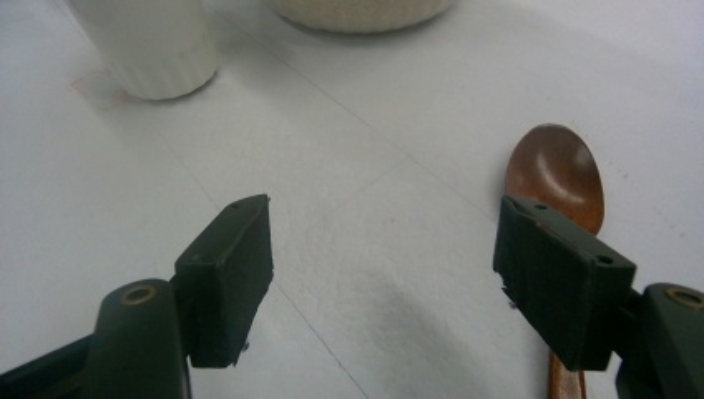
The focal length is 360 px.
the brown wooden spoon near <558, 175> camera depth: 0.158 m
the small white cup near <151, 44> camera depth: 0.186 m
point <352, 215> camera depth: 0.171 m
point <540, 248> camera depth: 0.079 m
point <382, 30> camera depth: 0.244 m
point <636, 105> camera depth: 0.212 m
